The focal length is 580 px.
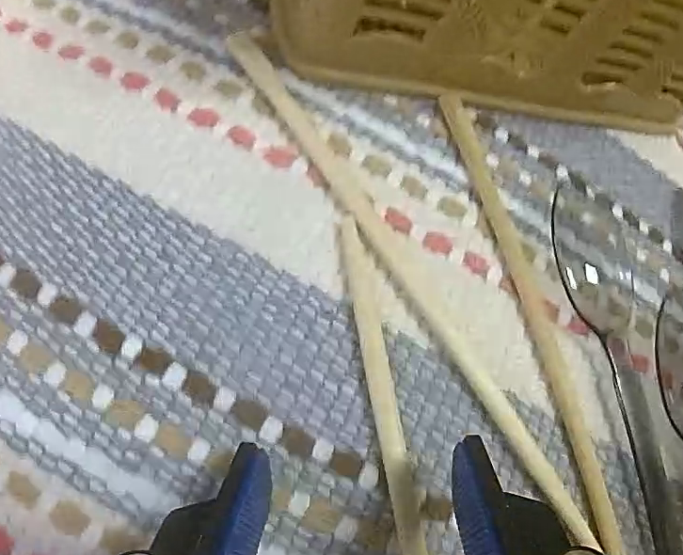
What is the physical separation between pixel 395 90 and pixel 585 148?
8.0 cm

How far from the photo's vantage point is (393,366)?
0.490 ft

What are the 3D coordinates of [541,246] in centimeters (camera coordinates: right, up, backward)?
(6.4, 1.0, -18.0)

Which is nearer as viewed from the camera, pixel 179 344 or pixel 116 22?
pixel 179 344

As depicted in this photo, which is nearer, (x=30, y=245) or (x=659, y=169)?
(x=30, y=245)

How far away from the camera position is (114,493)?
118 millimetres

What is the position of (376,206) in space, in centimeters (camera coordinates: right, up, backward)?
(1.0, 2.1, -16.9)

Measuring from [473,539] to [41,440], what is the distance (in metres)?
0.097

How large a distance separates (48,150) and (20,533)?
0.102m

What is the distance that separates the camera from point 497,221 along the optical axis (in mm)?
174

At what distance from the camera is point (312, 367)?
0.143 m

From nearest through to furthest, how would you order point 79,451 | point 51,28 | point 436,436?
point 79,451
point 436,436
point 51,28

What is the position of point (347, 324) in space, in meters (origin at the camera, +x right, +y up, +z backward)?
(0.002, -0.012, -0.151)

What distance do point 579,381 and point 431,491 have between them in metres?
0.060

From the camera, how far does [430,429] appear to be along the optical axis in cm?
14.4

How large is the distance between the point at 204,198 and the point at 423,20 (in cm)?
8.4

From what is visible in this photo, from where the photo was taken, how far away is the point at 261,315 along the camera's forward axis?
0.145 meters

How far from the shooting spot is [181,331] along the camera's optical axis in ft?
0.451

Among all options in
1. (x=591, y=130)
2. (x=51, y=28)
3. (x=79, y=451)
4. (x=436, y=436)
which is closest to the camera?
(x=79, y=451)

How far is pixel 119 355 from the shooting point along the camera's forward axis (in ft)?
0.430

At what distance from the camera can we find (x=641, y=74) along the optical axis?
7.48 inches

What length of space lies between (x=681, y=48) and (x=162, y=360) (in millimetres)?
203
